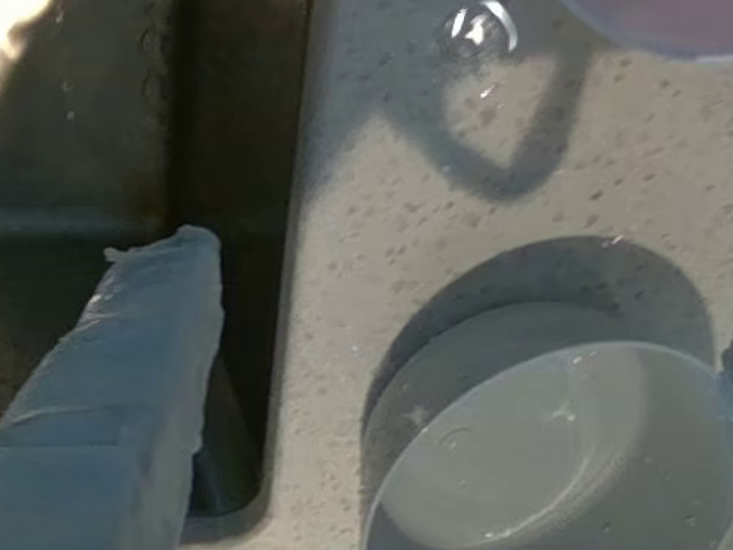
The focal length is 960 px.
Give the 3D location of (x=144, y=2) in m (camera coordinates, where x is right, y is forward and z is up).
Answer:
(-0.096, 0.428, 0.117)

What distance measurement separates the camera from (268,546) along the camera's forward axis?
1.009 feet

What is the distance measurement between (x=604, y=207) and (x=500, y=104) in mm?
48

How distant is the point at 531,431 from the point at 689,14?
138 millimetres

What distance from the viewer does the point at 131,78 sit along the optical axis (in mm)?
440

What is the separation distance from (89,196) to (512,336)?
0.263 m

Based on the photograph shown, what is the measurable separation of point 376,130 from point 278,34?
0.142ft

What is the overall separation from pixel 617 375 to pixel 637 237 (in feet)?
0.139

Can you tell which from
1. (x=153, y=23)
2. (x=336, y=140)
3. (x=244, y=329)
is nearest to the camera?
(x=336, y=140)

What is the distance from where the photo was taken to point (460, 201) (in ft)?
0.874

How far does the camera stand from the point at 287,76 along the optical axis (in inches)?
10.33

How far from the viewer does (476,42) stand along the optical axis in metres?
0.248

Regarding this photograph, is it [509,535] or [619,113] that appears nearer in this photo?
[619,113]

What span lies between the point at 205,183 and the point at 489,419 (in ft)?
0.547

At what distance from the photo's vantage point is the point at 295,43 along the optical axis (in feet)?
0.835

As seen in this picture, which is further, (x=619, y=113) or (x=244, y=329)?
(x=244, y=329)

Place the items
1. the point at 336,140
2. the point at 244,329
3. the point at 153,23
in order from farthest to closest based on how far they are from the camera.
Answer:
the point at 153,23
the point at 244,329
the point at 336,140

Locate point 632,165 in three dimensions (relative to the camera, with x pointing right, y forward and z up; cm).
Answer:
(7.5, 27.5, 3.1)

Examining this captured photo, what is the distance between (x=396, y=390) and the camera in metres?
0.278

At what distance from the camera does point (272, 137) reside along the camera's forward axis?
279 millimetres

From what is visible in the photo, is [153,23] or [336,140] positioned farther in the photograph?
[153,23]

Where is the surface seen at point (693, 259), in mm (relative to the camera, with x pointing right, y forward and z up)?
(101, 297, 5)

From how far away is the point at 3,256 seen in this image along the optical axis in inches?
17.14
